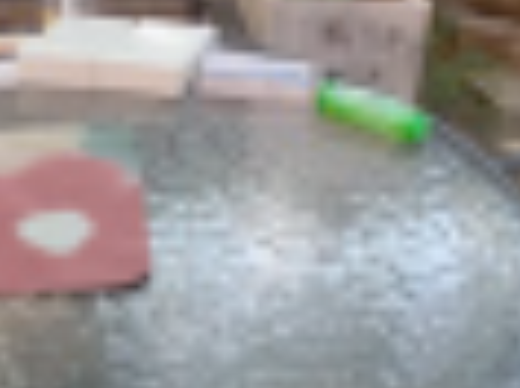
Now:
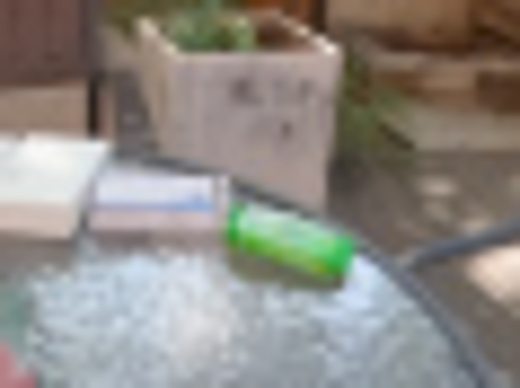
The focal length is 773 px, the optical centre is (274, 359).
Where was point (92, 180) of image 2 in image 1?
[199, 56]
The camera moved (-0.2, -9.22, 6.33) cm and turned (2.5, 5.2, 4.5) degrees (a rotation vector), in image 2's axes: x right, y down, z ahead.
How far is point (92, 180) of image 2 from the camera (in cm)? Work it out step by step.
Match in image 1: (199, 56)
Lens distortion: too large to triangulate
Depth by eye ≈ 58.0 cm
